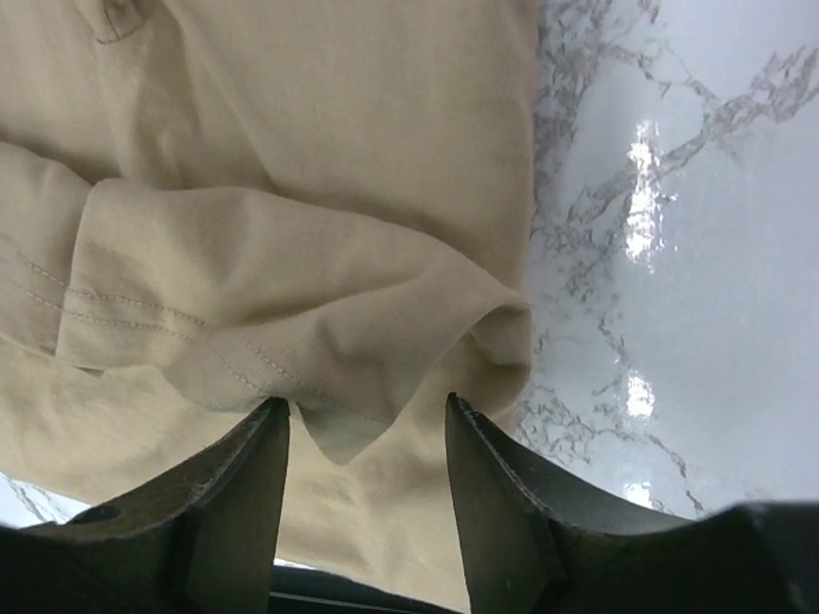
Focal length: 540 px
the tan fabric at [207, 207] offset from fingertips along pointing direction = 4.4 cm
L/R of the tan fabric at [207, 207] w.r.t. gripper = left
